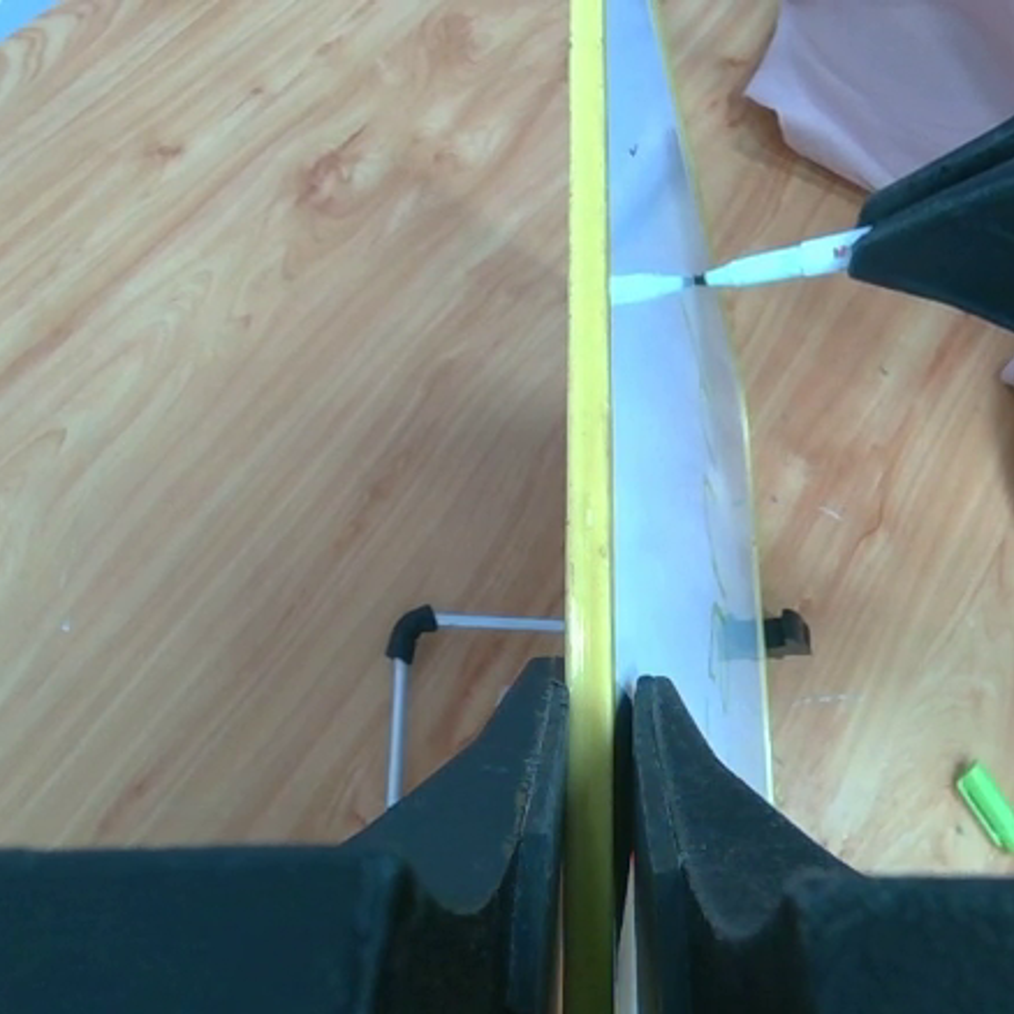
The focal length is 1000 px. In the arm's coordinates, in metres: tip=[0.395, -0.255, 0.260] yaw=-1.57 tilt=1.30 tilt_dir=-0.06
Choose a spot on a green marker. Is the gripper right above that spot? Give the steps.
Green marker: at (980, 792)
Where the gripper would land: (600, 689)
Error right in the image ≈ 0.219 m
Error up in the image ≈ 0.043 m, ignoring height (the point only appears below the landing spot because of the viewpoint)
Image right, in the arm's axes = (cos(yaw), sin(yaw)) = (cos(-1.57), sin(-1.57)) = (0.001, -1.000)
Image up, in the arm's axes = (-sin(yaw), cos(yaw)) = (1.000, 0.001)
Move = error right * image right + error up * image up = 0.219 * (0.001, -1.000) + 0.043 * (1.000, 0.001) = (0.043, -0.219) m
Goal = tip + move = (0.395, -0.255) + (0.043, -0.219) = (0.438, -0.474) m
Length of the move = sqrt(0.043^2 + (-0.219)^2) = 0.223 m
Lined up (within 0.02 m)? 0.223 >= 0.02, so no
